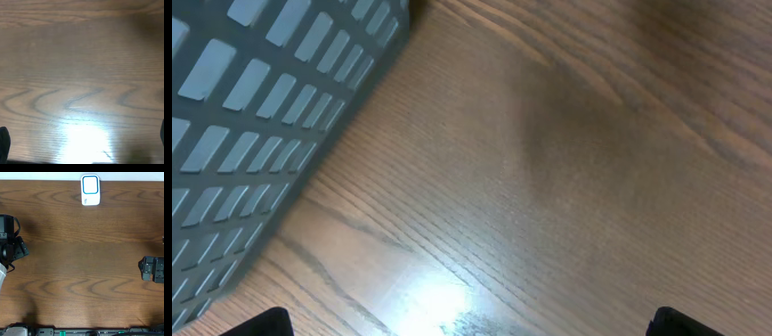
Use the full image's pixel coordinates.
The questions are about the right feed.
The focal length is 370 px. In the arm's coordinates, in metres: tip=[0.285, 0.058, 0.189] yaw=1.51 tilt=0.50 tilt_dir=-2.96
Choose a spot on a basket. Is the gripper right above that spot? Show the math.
Basket: at (215, 130)
Spot straight below the gripper: (498, 249)
Error right in the image ≈ -0.125 m
Error up in the image ≈ 0.068 m
Image right, in the arm's axes = (cos(yaw), sin(yaw)) = (cos(1.51), sin(1.51)) = (0.061, 0.998)
Image up, in the arm's axes = (-sin(yaw), cos(yaw)) = (-0.998, 0.061)
Move = error right × image right + error up × image up = -0.125 × (0.061, 0.998) + 0.068 × (-0.998, 0.061) = (-0.075, -0.121) m
Goal = tip + move = (0.285, 0.058) + (-0.075, -0.121) = (0.210, -0.063) m
Distance to move = √((-0.075)² + (-0.121)²) = 0.142 m
Lined up (within 0.02 m)? 0.142 ≥ 0.02, so no
